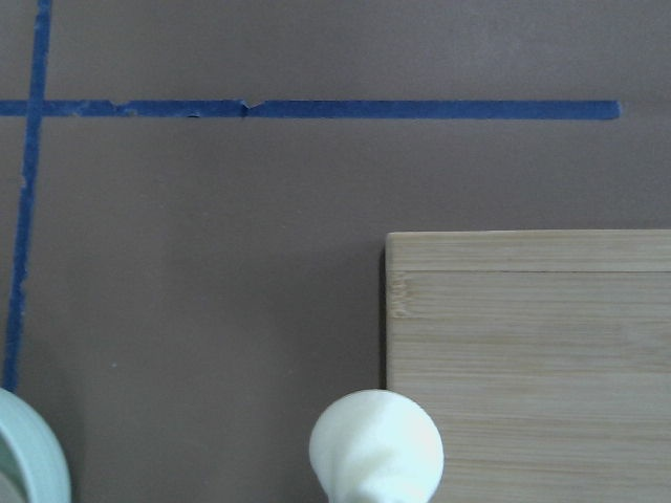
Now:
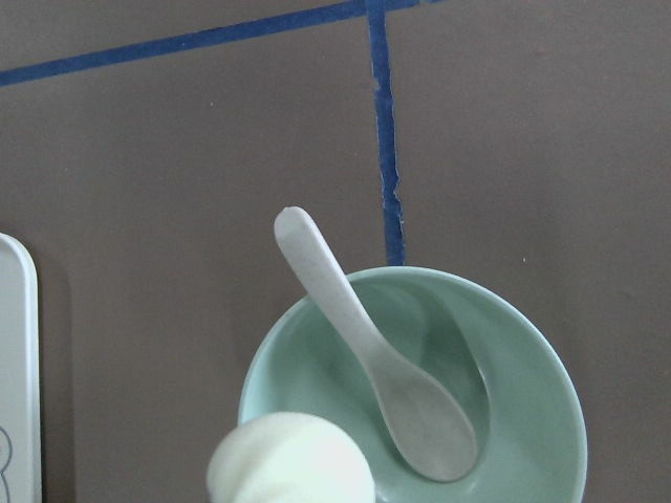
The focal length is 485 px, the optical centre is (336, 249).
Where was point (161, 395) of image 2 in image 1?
out of view
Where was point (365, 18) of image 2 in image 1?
[24, 118]
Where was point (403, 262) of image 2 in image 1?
[17, 350]
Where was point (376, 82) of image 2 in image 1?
[23, 180]
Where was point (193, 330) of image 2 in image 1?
out of view
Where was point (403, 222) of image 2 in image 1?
[23, 313]
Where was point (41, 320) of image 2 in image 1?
out of view
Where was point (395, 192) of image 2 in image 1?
[21, 285]
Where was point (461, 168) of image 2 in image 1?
[79, 272]
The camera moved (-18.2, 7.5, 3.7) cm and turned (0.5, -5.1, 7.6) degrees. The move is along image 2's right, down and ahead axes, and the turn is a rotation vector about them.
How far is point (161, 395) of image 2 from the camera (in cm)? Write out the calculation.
Same point in image 1: out of view, so can't triangulate
Estimated depth ≈ 27.6 cm
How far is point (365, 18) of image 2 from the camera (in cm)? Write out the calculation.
Same point in image 1: (24, 118)
Lens distortion: small
With the camera's turn undone = (24, 118) rotated by (-0.5, 5.1, -7.6) degrees = (69, 167)
Disparity in x = 69 − 365 = -296 px
Pixels from centre = 69 − 336 = -267 px
Depth = (focal length × move right − pixels from centre × move ahead) ÷ disparity = (485 × (-18.2) − (-267) × 3.7) ÷ (-296) = (-8827 − (-987.9)) ÷ (-296) = -7839.1 ÷ (-296) = 26.5 cm
